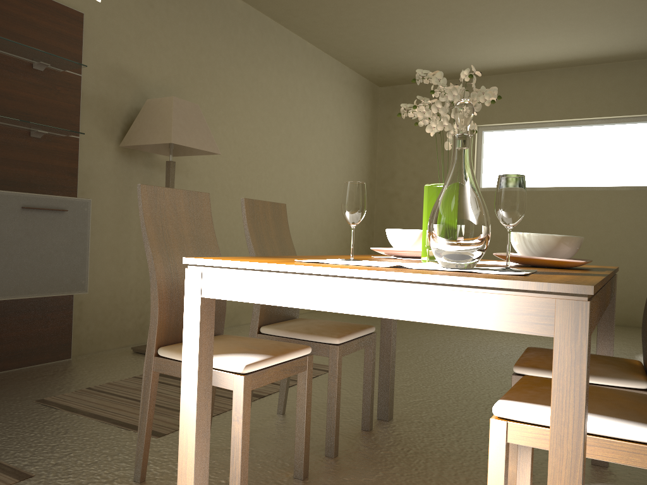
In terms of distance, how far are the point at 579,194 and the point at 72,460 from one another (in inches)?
241

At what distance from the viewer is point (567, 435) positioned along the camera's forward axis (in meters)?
1.04

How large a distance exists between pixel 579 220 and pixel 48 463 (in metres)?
6.12

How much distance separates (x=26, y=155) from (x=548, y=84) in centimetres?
579

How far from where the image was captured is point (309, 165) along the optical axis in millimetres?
6267

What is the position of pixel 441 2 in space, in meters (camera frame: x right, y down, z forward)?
(1.05, -2.14, 4.98)

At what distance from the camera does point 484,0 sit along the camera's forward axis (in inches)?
194

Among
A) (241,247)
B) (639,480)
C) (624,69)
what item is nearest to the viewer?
(639,480)

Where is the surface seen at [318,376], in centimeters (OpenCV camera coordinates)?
(-3, 83, 348)

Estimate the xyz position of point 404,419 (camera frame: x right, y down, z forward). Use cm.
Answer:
(39, 85, 270)

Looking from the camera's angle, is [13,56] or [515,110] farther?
[515,110]

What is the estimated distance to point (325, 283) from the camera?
1.30 meters

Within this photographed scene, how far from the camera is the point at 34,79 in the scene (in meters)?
3.37

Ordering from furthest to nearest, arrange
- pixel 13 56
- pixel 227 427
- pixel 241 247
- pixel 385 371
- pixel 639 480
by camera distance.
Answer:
pixel 241 247
pixel 13 56
pixel 385 371
pixel 227 427
pixel 639 480

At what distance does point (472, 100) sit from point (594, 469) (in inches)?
59.8

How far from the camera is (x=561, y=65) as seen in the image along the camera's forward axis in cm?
657

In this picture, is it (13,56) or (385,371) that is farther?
(13,56)

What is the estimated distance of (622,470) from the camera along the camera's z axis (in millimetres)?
2177

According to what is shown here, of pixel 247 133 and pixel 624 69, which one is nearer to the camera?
pixel 247 133

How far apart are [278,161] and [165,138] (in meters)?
2.12

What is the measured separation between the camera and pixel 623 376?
171cm

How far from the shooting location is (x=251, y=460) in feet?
7.01

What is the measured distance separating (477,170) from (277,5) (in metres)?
3.40
